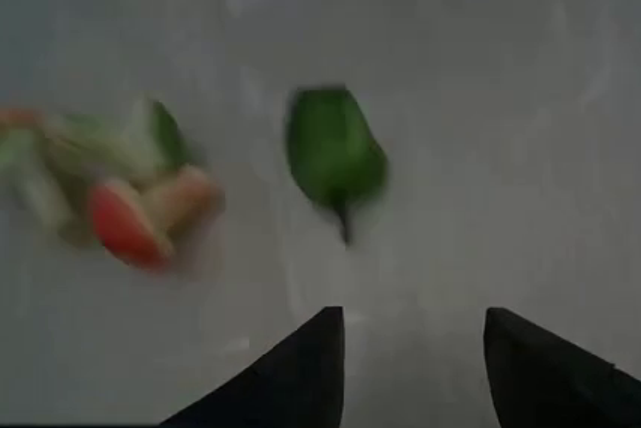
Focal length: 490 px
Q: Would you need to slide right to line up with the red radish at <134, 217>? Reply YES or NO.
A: NO
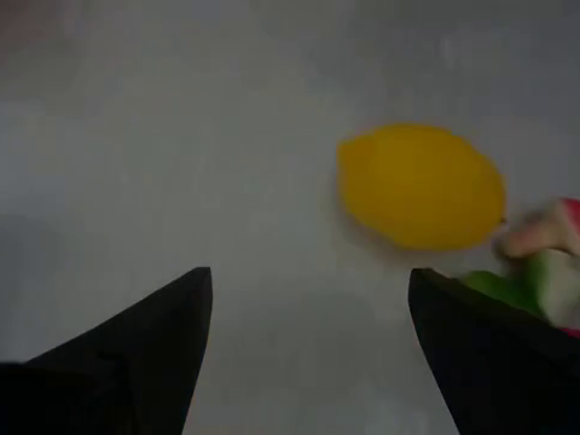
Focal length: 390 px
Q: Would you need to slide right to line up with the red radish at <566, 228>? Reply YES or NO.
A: YES
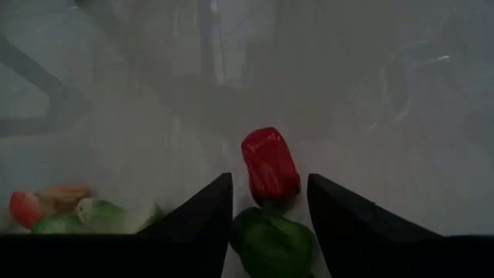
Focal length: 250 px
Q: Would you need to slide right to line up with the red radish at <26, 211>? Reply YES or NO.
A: NO
